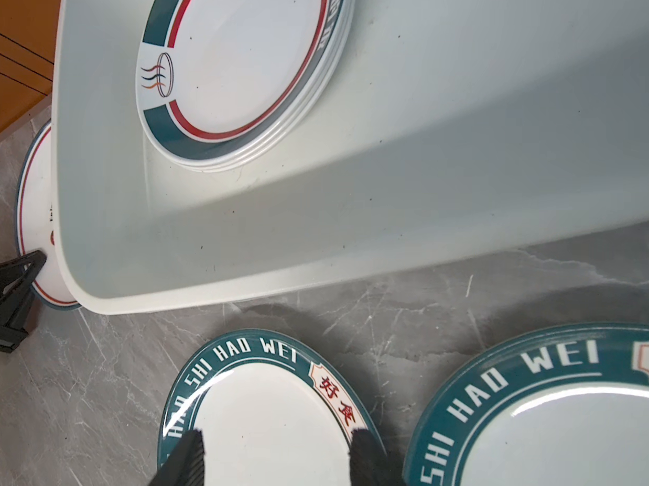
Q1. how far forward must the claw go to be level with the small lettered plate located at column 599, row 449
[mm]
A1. About 36 mm.

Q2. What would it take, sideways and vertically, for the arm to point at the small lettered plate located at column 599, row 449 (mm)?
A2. Right by 141 mm and down by 54 mm.

